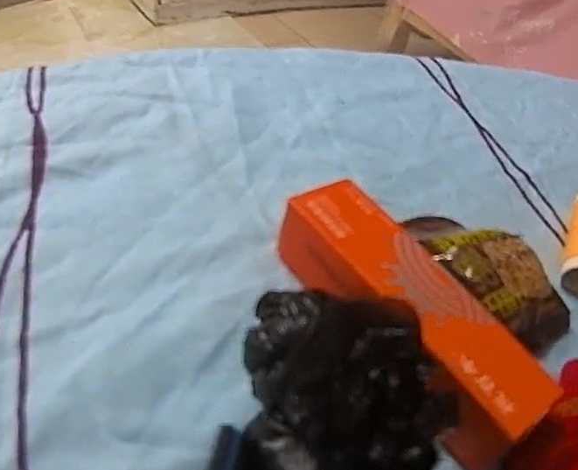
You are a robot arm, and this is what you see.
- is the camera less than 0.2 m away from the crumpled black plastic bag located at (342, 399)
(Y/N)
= Y
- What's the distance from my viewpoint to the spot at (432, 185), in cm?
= 21.1
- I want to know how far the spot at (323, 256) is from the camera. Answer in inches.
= 5.9
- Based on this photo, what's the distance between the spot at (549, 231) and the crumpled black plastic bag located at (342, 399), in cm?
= 14.8
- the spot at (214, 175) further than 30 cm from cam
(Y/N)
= N
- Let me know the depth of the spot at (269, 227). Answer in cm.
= 18.0
